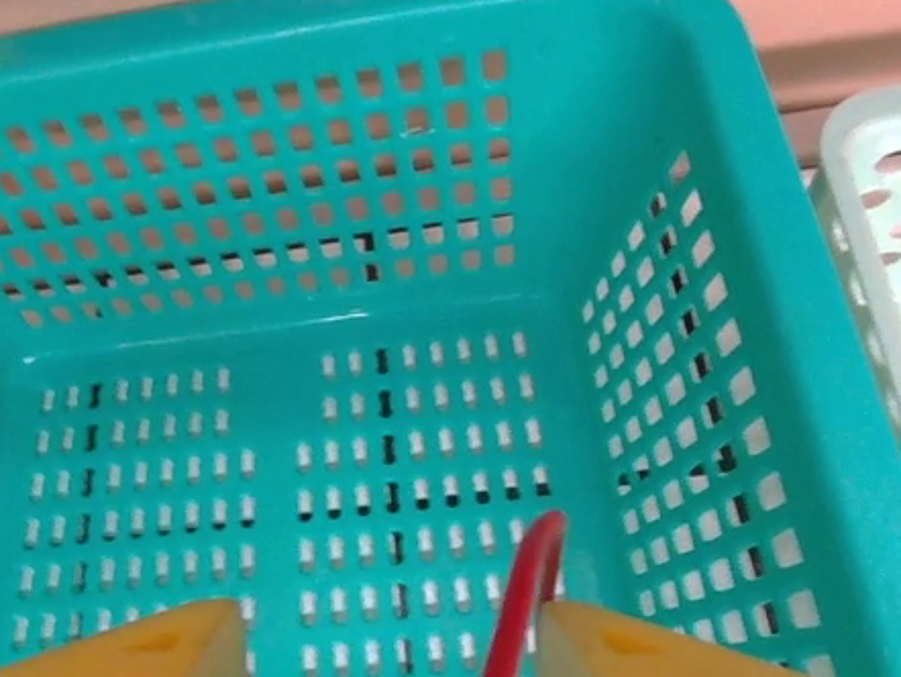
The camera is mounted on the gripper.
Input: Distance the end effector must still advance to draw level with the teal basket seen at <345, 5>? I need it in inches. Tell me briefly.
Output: I'd say 5.4 in.
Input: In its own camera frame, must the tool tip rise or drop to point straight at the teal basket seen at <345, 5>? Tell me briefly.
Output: Up, in the camera frame.
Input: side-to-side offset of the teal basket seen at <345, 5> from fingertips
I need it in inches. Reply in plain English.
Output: 0.4 in to the left to line up with the teal basket seen at <345, 5>.
